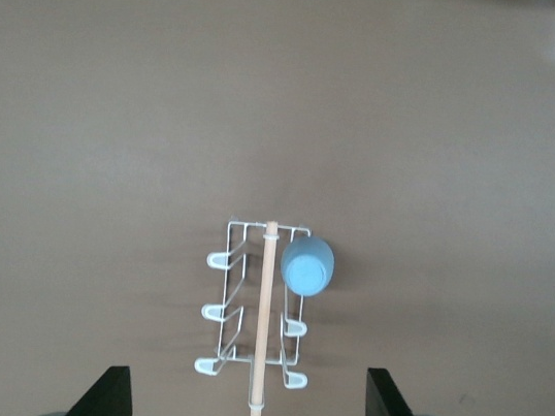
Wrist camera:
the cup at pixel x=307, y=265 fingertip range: 34 centimeters
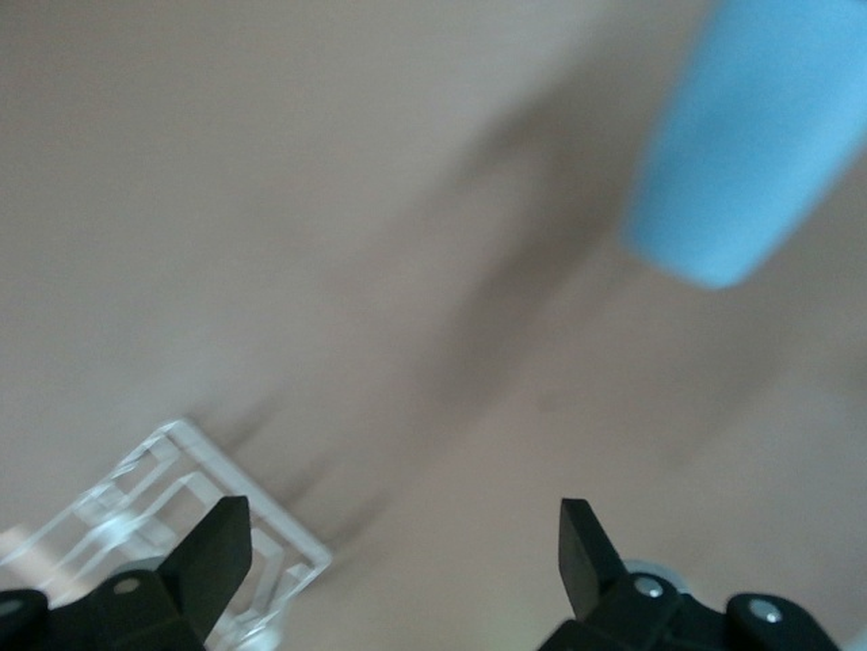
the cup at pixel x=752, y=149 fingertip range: 20 centimeters
